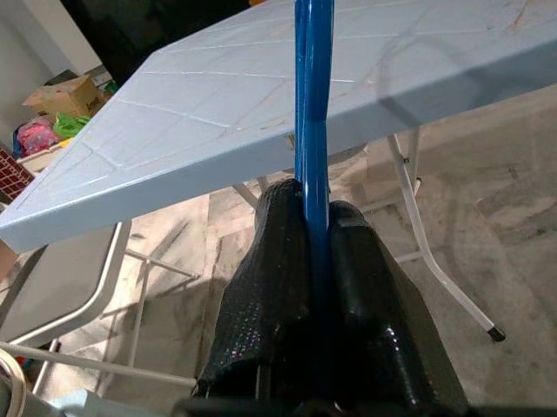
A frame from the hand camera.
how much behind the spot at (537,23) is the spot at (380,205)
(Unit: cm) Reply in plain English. The range offset of the spot at (380,205) beyond the spot at (537,23) is 85.1 cm.
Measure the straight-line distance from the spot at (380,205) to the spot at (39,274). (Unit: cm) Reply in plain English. The straight-line distance between the spot at (380,205) and the spot at (39,274) is 104.1 cm.
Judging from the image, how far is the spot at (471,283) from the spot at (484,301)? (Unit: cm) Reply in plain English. A string stretched from the spot at (471,283) to the spot at (484,301) would measure 5.4 cm.
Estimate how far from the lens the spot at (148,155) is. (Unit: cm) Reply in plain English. The image puts the spot at (148,155) at a depth of 42.0 cm.
